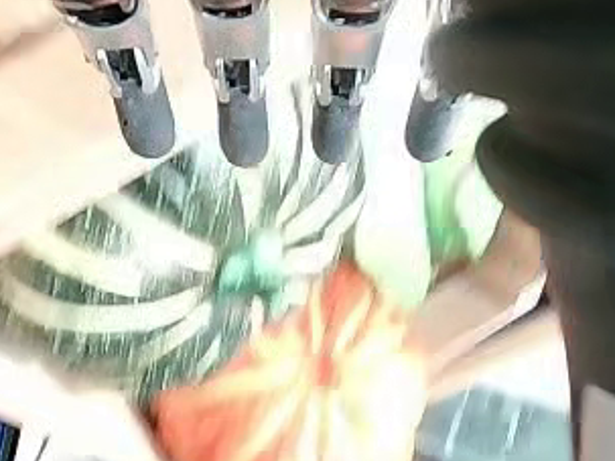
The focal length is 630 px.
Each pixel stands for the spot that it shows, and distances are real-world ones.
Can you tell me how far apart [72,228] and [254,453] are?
0.224 metres

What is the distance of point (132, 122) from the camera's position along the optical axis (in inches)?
5.55

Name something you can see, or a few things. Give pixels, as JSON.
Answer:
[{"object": "striped green squash", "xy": [177, 273]}, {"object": "small orange pumpkin", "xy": [299, 411]}]

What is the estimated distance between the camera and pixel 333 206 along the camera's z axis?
1.081 feet

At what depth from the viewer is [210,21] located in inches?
4.98

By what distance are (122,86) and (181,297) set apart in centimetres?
17.0

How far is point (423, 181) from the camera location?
1.449 feet

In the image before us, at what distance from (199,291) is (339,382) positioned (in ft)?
0.573

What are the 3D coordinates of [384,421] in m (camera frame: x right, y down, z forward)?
(0.054, 0.135, 0.439)

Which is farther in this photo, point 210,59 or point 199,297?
point 199,297

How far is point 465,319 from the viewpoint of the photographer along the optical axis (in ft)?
1.963

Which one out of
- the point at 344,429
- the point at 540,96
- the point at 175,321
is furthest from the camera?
the point at 344,429

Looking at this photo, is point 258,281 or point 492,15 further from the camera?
point 258,281

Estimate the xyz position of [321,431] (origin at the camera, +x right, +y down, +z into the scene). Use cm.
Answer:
(0.9, 13.7, 41.9)

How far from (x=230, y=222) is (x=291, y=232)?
42mm

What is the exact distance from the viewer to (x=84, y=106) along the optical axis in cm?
22.4

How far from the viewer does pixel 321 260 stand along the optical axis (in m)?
0.352

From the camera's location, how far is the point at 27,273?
0.260 meters
